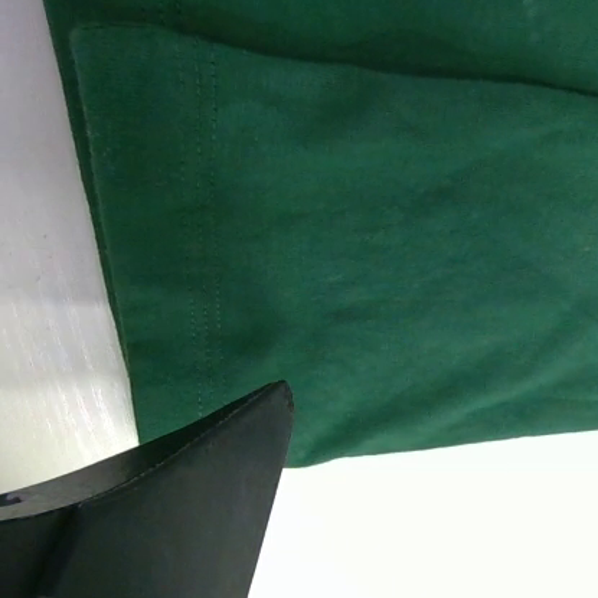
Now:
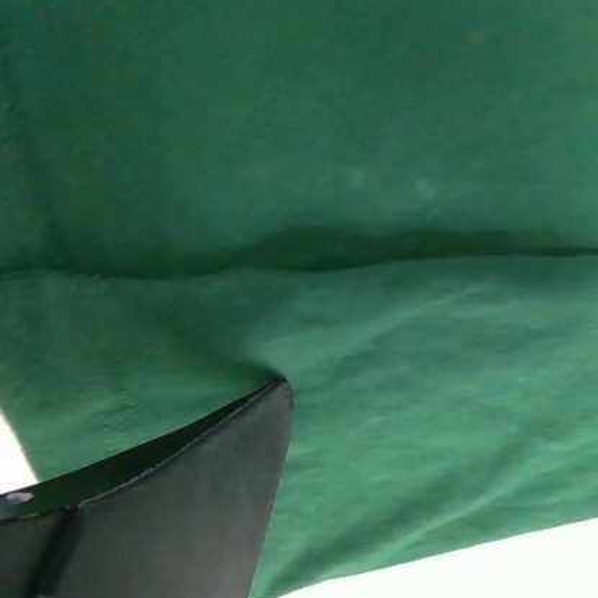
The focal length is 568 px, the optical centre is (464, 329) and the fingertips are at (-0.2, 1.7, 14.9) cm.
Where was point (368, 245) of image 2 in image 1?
[468, 59]
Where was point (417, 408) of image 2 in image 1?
[481, 265]
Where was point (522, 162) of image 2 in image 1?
out of view
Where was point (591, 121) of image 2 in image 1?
out of view
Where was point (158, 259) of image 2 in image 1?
[267, 37]
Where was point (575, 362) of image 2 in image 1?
out of view
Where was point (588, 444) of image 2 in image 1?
out of view
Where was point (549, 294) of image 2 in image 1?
out of view
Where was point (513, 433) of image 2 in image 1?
[566, 311]
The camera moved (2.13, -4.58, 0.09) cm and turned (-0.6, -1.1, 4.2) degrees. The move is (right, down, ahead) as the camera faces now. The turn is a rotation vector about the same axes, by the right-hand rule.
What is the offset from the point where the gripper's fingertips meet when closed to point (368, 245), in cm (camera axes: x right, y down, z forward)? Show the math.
Match in image 1: (468, 59)
Lens distortion: small
Without the rotation = (468, 59) rotated by (0.6, 1.1, -4.2) degrees = (459, 52)
Disparity in y = 52 − 245 = -193 px
Pixels from centre = 52 − 329 = -277 px
Depth = (focal length × move down − pixels from centre × move ahead) ÷ disparity = (568 × (-4.58) − (-277) × 0.09) ÷ (-193) = (-2601.44 − (-24.93)) ÷ (-193) = -2576.51 ÷ (-193) = 13.3 cm
Right of the camera = (x − centre x) × depth ÷ focal length = (368 − 464) × 13.3 ÷ 568 = -2.2 cm
Down from the camera = (y − centre y) × depth ÷ focal length = (245 − 329) × 13.3 ÷ 568 = -2.0 cm
Offset = (right, down, depth) − fingertips = (-2.2, -2.0, 13.3) − (-0.2, 1.7, 14.9) = (-2.0, -3.7, -1.6) cm
Between the fingers? no
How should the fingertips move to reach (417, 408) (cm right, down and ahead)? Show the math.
Match in image 1: (481, 265)
Lens distortion: small
Without the rotation = (481, 265) rotated by (0.6, 1.1, -4.2) degrees = (487, 257)
Disparity in y = 257 − 408 = -151 px
Pixels from centre = 257 − 329 = -72 px
Depth = (focal length × move down − pixels from centre × move ahead) ÷ disparity = (568 × (-4.58) − (-72) × 0.09) ÷ (-151) = (-2601.44 − (-6.48)) ÷ (-151) = -2594.96 ÷ (-151) = 17.2 cm
Right of the camera = (x − centre x) × depth ÷ focal length = (417 − 464) × 17.2 ÷ 568 = -1.4 cm
Down from the camera = (y − centre y) × depth ÷ focal length = (408 − 329) × 17.2 ÷ 568 = 2.4 cm
Offset = (right, down, depth) − fingertips = (-1.4, 2.4, 17.2) − (-0.2, 1.7, 14.9) = (-1.2, 0.7, 2.3) cm
Between the fingers? no
